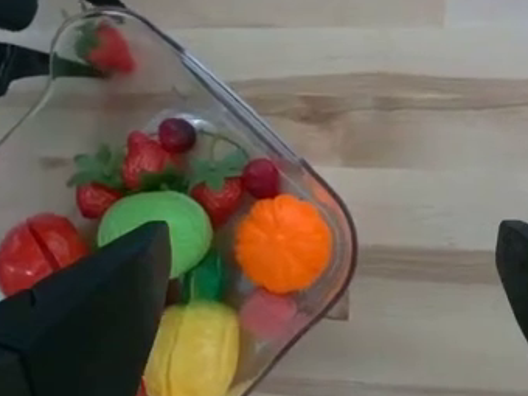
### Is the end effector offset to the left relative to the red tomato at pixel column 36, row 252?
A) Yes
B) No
B

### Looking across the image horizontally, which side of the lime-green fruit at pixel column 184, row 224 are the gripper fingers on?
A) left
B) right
B

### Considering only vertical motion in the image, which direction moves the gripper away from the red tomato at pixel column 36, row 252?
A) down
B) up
B

